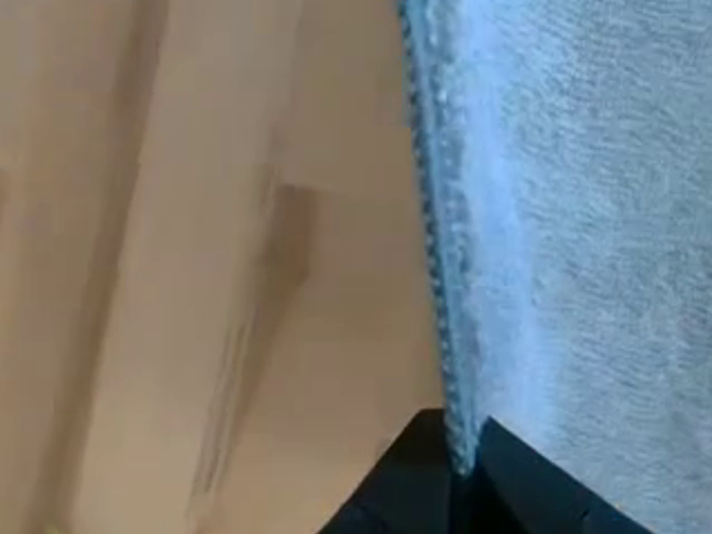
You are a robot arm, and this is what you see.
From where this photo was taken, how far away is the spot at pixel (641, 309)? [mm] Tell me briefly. 162 millimetres.
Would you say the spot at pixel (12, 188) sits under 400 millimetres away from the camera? yep
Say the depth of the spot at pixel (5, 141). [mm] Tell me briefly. Maybe 225 millimetres.
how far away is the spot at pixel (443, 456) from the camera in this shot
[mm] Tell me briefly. Its depth is about 86 millimetres.
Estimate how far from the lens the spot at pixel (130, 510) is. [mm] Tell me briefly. The depth is 210 millimetres.
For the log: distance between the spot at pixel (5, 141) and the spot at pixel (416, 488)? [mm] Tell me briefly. My estimate is 196 millimetres.
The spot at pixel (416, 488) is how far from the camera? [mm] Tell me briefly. Somewhere near 77 millimetres.
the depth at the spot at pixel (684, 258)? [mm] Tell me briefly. Estimated at 162 millimetres.
